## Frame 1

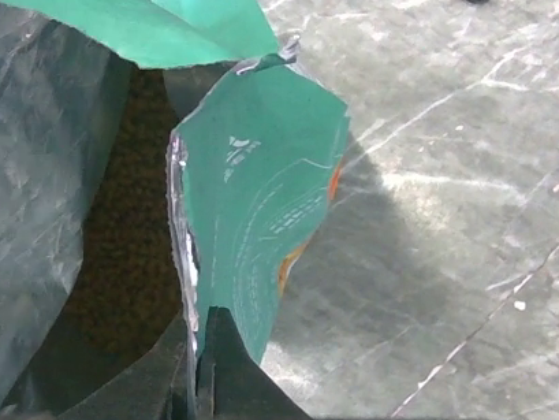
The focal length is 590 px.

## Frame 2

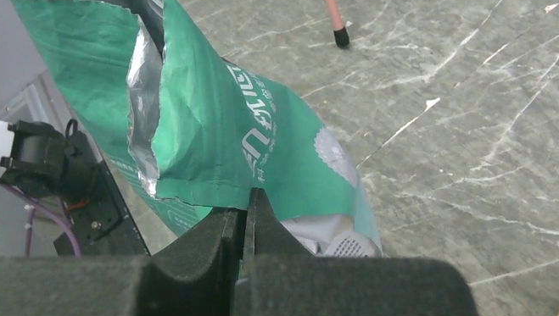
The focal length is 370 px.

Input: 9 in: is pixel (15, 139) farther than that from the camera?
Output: Yes
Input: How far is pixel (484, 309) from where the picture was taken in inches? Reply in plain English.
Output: Looks like 15.1 in.
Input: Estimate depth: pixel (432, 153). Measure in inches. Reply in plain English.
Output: Its depth is about 17.9 in.
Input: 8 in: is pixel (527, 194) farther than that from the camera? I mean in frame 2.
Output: Yes
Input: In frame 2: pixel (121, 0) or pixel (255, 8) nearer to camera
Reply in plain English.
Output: Pixel (121, 0), it seems.
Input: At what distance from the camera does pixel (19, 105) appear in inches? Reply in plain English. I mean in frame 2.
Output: The depth is 27.1 in.
